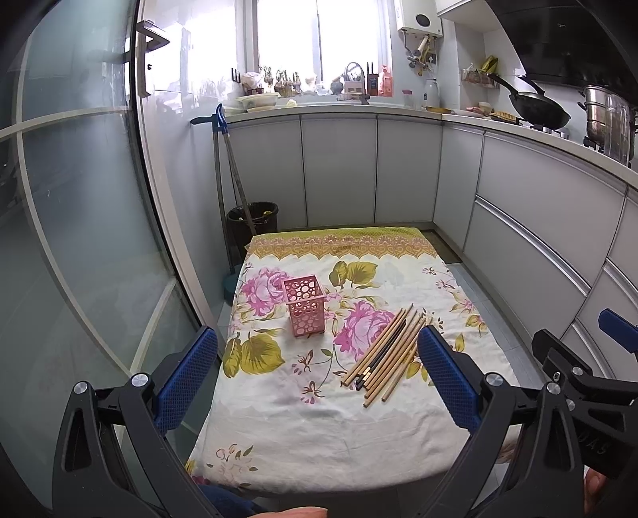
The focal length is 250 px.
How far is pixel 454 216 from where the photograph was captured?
47.47 inches

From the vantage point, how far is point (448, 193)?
123.6 centimetres

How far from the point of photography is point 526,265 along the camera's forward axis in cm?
68.8

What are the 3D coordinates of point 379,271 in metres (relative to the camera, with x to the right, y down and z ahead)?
(0.167, 0.030, 0.679)

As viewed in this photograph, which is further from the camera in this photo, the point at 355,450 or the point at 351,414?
the point at 351,414

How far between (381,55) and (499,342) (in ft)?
6.701

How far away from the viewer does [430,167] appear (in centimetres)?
127.7

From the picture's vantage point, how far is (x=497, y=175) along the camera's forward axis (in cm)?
79.6

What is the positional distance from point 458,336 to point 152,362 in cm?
61.2

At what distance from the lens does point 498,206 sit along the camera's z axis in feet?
2.729

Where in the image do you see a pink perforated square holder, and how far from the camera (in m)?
(304,306), 0.465 m

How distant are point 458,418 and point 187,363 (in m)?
0.106

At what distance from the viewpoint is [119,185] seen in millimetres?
290

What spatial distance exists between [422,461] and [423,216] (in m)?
1.438

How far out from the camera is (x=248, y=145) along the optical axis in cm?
116.0

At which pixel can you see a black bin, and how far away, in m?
(266,222), 1.101 m

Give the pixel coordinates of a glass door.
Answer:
(80, 239)

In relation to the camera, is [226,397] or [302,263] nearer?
[226,397]

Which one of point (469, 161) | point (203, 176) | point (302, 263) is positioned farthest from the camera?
point (469, 161)

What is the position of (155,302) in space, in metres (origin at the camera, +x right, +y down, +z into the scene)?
(-0.315, 0.079, 0.393)

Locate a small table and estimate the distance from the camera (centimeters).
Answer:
(319, 438), 31.2 centimeters
